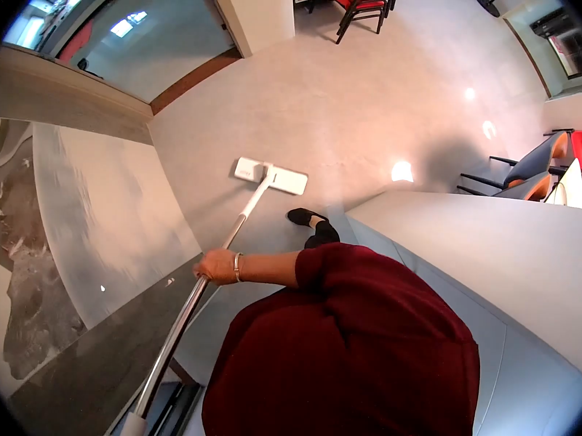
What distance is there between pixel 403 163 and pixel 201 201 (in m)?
1.265

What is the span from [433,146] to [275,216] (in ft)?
3.724

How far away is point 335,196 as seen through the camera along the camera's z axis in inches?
49.78

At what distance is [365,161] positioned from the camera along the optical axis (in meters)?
1.253

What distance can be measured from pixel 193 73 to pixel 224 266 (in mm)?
1502

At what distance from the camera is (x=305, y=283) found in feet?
1.199

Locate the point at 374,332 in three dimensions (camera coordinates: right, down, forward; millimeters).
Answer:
(70, 96, 162)

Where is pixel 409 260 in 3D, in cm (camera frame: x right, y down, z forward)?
(29.6, 10.7, 49.9)

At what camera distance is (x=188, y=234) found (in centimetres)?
124.7

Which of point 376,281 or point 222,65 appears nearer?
point 376,281

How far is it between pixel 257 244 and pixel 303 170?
520mm

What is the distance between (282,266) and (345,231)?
3.184 ft

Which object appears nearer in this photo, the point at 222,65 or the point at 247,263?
the point at 247,263

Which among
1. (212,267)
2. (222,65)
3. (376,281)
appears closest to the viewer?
(376,281)

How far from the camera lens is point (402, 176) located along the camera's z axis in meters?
1.234

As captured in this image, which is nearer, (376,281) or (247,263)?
(376,281)

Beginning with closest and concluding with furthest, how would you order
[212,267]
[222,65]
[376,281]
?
1. [376,281]
2. [212,267]
3. [222,65]

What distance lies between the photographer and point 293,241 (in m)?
1.361

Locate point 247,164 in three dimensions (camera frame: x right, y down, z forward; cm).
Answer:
(-25.2, -30.8, 126.3)

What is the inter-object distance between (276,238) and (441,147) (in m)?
1.256

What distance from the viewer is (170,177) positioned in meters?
1.307

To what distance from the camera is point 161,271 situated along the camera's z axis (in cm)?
87.4

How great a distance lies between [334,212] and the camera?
51.07 inches
